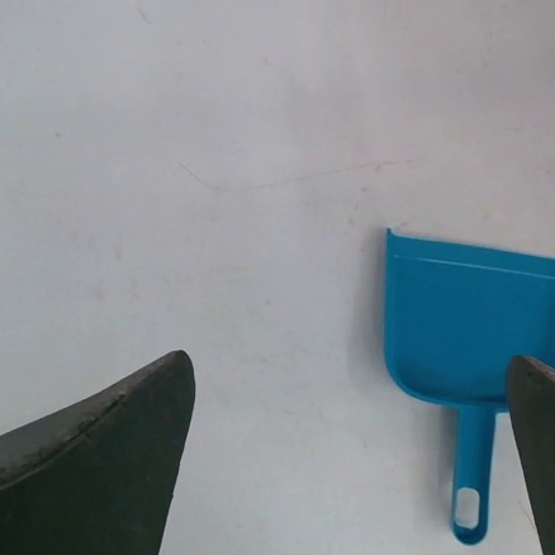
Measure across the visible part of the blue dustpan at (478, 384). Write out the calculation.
Actual size ≈ 18.4 cm
Endpoints: (478, 247), (478, 541)
Size in the image = 541 - 247 = 294 px
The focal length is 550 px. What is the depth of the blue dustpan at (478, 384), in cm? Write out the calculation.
Distance = focal length · actual size / size in the image = 550 · 18.4 / 294 = 34.4 cm
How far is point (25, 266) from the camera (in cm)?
35.6
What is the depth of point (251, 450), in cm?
32.3
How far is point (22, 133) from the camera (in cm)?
38.8
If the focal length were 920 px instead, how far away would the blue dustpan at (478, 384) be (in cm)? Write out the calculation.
Distance = focal length · actual size / size in the image = 920 · 18.4 / 294 = 57.6 cm
